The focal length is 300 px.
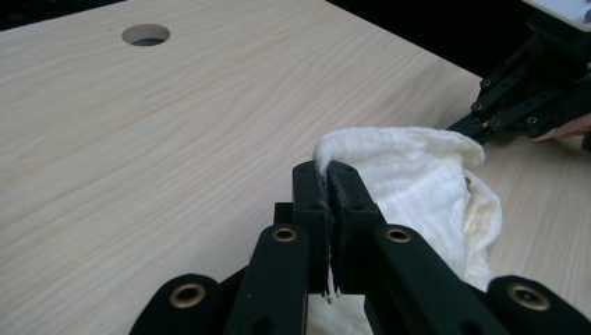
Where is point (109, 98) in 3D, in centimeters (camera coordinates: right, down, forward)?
(-16.4, -6.1, 26.4)

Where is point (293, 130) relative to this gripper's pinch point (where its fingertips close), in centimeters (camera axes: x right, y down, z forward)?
(-1.2, -4.0, 15.4)

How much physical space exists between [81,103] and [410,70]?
0.34 m

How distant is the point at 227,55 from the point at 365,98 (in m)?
0.15

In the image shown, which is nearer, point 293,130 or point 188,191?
point 188,191

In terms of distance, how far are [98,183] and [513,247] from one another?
30.3 centimetres

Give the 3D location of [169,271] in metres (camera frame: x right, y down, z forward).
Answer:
(-0.076, 0.062, 0.180)

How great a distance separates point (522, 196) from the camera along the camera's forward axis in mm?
252

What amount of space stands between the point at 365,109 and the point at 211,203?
175 mm

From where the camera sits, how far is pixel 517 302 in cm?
5.4

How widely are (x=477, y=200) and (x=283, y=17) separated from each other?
1.058 ft

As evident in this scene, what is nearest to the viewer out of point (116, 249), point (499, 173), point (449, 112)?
point (116, 249)

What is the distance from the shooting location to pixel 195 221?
0.664 feet

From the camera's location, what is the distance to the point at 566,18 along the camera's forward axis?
6.86 inches

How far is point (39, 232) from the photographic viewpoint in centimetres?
18.5

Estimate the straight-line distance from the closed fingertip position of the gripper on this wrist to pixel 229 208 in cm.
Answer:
11.5

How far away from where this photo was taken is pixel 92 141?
0.23 metres

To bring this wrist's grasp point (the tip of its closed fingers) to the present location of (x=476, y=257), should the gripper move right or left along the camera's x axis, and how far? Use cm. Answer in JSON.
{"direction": "right", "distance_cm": 11.0}

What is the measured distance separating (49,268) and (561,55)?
1.163 ft

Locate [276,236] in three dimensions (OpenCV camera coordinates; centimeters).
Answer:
(-0.5, 1.6, 7.3)

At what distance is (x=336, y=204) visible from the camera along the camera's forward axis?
8.8 cm

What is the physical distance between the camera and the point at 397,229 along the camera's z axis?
74 mm

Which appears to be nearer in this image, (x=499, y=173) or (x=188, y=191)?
(x=188, y=191)

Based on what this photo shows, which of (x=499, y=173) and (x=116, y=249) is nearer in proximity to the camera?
(x=116, y=249)

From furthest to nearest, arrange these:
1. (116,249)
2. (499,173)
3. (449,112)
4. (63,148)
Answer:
(449,112)
(499,173)
(63,148)
(116,249)

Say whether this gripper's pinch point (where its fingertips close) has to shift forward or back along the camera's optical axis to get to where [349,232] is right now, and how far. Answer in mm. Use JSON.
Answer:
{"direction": "back", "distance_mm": 35}

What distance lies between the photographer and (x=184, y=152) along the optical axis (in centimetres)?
23.8
